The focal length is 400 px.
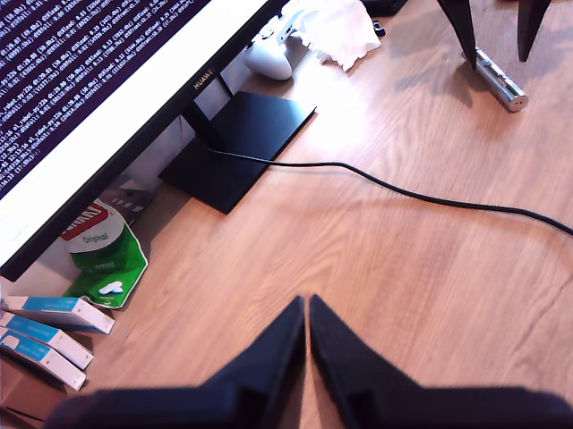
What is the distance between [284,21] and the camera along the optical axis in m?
0.604

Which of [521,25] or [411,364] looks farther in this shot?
[521,25]

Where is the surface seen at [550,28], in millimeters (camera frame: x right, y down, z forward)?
(259, -200, 414)

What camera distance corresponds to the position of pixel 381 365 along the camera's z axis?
0.284ft

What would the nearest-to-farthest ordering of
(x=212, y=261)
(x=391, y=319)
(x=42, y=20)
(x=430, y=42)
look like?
(x=391, y=319)
(x=42, y=20)
(x=212, y=261)
(x=430, y=42)

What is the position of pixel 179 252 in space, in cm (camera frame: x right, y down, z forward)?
(-13.8, 3.5, 47.8)

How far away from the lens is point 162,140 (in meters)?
0.587

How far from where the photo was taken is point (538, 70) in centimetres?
38.7

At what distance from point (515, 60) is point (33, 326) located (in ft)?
1.861

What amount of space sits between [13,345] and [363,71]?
0.511m

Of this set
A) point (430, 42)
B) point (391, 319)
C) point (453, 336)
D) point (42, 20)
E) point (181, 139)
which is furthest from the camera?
point (181, 139)

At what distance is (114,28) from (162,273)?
258mm

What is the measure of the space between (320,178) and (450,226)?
157 mm

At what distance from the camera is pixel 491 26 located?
45.9 cm

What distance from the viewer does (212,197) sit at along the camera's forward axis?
0.502 meters

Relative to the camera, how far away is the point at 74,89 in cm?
37.8

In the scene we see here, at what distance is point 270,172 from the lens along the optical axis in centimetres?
48.9

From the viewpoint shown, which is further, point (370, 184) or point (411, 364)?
point (370, 184)

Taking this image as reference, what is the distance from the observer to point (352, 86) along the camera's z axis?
51.8 cm

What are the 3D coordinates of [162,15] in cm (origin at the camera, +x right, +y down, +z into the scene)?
(-13.4, -20.8, 40.6)

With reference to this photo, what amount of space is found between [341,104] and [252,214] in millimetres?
182

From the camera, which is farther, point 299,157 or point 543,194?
point 299,157

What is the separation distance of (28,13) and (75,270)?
328 mm
